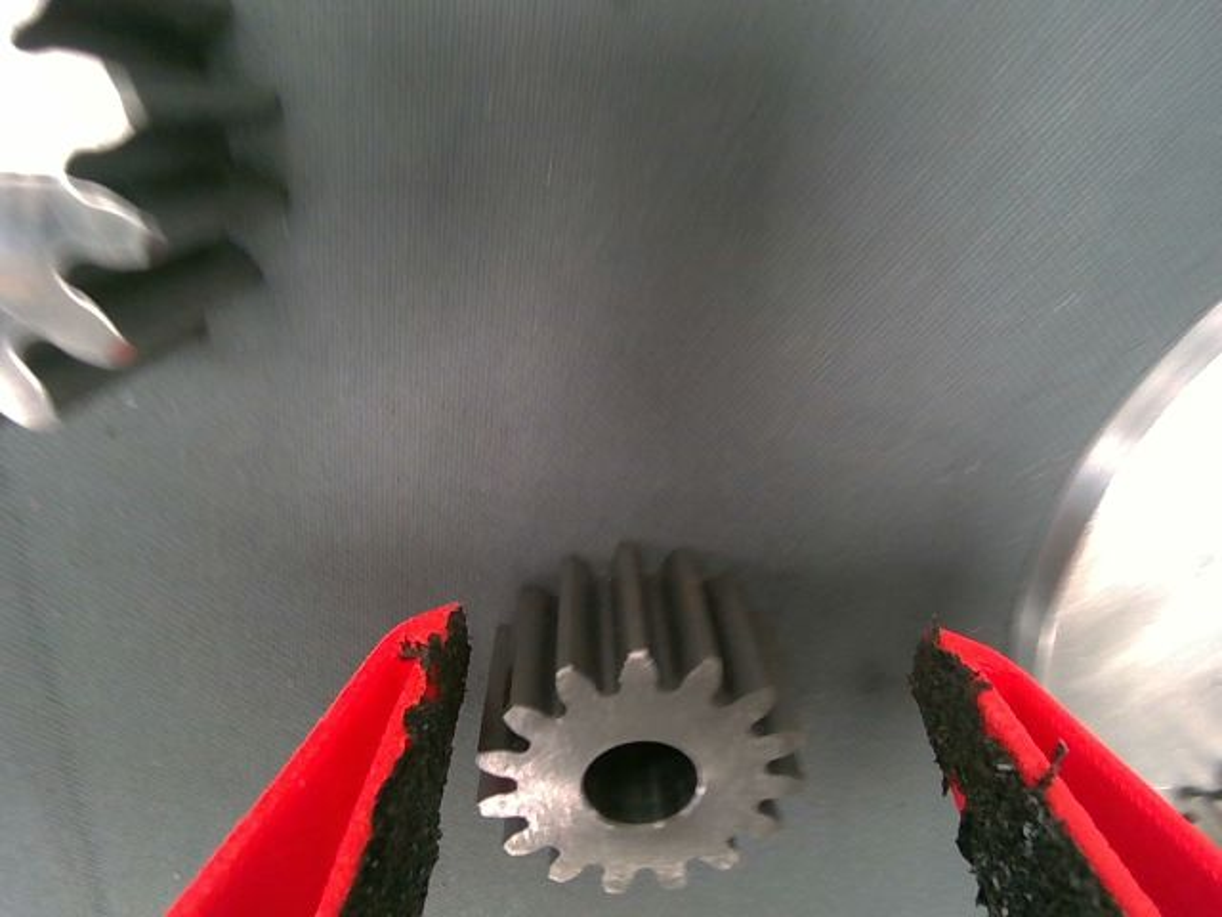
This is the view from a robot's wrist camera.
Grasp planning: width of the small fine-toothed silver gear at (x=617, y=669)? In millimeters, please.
38 millimetres
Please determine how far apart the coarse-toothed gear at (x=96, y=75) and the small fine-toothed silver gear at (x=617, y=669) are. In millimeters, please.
77 millimetres
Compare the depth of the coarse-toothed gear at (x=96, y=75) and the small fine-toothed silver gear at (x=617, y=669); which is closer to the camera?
the coarse-toothed gear
